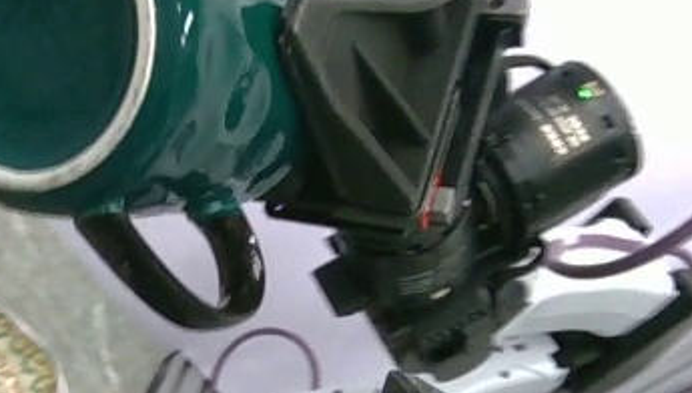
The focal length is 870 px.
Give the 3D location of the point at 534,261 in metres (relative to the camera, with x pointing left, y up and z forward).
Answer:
(-0.087, -0.032, 0.437)

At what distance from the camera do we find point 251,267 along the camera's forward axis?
24.8 cm

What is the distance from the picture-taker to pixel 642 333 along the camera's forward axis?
59.0 centimetres

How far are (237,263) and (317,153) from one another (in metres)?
0.04

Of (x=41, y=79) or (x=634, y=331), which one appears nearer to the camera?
(x=41, y=79)

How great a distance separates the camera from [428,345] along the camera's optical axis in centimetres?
40.5

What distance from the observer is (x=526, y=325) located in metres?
0.54

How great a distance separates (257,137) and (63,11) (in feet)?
0.19

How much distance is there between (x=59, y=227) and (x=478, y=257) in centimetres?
55.5

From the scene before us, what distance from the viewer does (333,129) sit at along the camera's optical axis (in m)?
0.24

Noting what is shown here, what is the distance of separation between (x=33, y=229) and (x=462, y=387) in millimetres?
433

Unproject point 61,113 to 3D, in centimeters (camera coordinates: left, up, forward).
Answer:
(6.5, 1.9, 19.3)

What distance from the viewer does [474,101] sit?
301mm

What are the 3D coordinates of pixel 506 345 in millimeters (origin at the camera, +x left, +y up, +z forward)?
(-102, -99, 594)

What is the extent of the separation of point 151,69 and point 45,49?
34 mm

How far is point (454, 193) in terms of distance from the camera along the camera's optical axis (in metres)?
0.28

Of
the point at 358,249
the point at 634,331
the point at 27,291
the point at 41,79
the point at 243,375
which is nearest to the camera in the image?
the point at 41,79

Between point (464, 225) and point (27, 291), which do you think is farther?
point (27, 291)

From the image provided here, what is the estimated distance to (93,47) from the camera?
0.19m

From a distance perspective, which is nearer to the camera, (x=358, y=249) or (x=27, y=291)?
(x=358, y=249)

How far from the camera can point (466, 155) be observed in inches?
11.52

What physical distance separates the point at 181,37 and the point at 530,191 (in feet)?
0.70

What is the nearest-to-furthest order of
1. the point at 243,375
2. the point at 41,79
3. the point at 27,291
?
the point at 41,79, the point at 27,291, the point at 243,375
